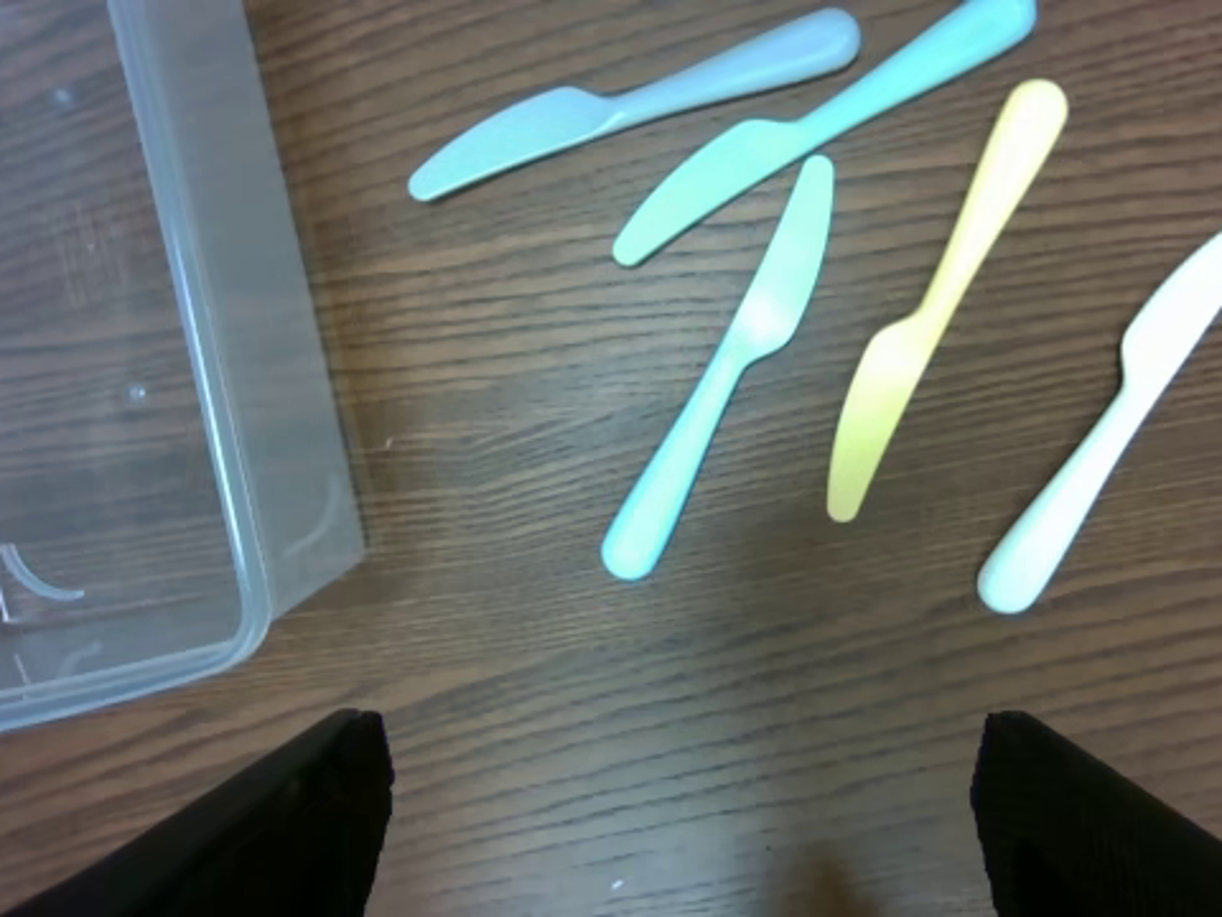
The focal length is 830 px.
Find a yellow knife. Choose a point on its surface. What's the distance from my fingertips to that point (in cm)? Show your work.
Where the fingertips would meet: at (665, 758), depth ~ 9.5 cm
Yellow knife: at (1034, 110), depth ~ 29.3 cm
Forward = object depth - fingertip depth = 29.3 - 9.5 = 19.8 cm
Right of the fingertips ~ 13.2 cm
Down from the fingertips ~ -15.8 cm
Straight-line distance = sqrt(forward**2 + right**2 + down**2) = sqrt(19.8**2 + 13.2**2 + (-15.8)**2) = 28.6 cm
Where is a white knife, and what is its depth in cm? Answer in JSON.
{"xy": [1179, 309], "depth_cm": 29.6}
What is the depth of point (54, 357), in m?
0.33
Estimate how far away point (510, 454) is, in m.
0.32
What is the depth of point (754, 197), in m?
0.31
